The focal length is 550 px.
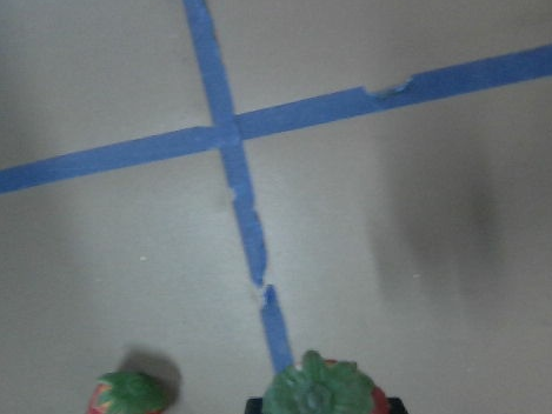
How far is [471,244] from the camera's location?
0.199m

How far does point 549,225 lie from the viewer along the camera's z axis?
19.1cm

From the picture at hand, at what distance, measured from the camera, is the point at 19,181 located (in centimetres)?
24.1

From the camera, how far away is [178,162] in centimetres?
22.1

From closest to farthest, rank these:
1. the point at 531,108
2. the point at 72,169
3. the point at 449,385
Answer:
the point at 531,108, the point at 449,385, the point at 72,169

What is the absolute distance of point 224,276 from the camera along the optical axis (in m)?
0.226

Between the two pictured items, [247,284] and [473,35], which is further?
[247,284]

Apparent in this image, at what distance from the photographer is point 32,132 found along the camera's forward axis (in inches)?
9.23

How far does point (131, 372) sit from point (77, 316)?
1.40 inches

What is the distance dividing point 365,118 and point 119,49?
0.327ft

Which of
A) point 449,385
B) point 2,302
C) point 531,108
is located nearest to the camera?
point 531,108

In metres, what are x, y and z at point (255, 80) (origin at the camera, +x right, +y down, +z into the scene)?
(-0.007, -0.047, 0.207)

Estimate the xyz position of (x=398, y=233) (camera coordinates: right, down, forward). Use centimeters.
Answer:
(4.6, 1.0, 20.5)

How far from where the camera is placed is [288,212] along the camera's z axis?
0.214m

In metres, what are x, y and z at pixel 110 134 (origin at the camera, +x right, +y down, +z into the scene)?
(-0.068, -0.029, 0.226)

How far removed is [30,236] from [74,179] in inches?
1.46

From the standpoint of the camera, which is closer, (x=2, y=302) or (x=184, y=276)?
(x=184, y=276)

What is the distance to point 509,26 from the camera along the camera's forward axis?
0.600ft

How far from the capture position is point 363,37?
195 mm

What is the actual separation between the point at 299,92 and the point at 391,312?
0.092 m

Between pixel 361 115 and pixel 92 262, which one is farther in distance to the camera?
pixel 92 262

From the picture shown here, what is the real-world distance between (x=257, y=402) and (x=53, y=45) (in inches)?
6.45

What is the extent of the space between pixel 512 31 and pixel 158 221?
150mm
